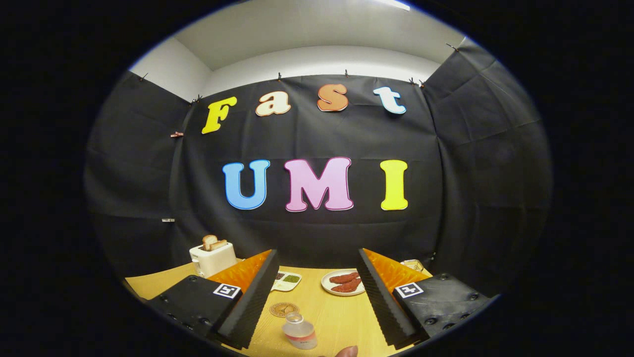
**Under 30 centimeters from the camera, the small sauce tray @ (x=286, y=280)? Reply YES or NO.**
NO.

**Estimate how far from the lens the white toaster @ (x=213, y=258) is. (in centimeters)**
Roughly 48.1 centimeters.

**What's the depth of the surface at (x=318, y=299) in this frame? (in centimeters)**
Roughly 39.7 centimeters.

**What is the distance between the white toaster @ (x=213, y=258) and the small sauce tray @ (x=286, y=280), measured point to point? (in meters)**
Roughly 0.316 meters.

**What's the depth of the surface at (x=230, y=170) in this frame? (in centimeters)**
Roughly 89.0 centimeters.

